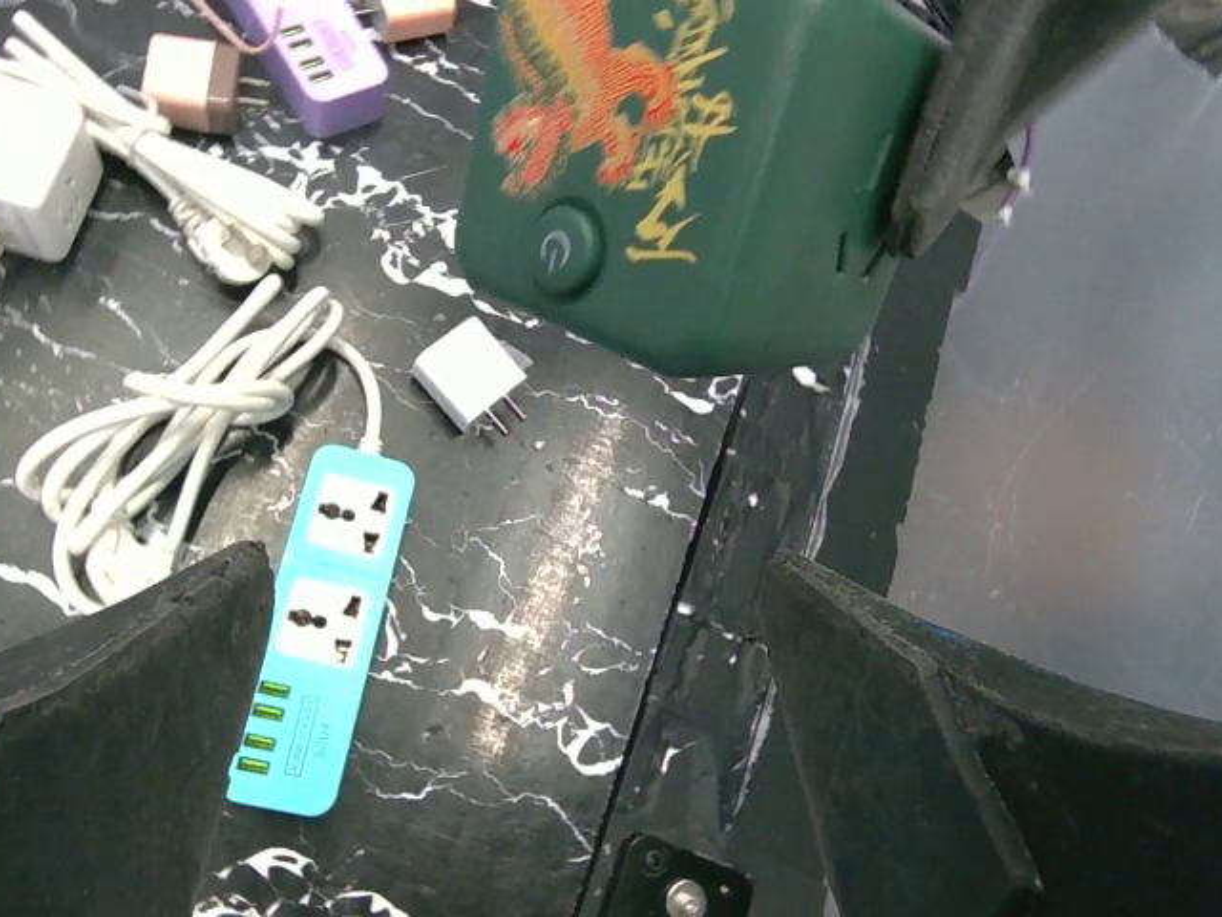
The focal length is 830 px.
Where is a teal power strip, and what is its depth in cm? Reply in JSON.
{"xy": [316, 650], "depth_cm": 35.8}
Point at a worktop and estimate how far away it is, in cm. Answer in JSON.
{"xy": [573, 478], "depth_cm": 44.3}
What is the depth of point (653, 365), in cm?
11.9
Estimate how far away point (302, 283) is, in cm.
43.3
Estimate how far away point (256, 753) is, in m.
0.341
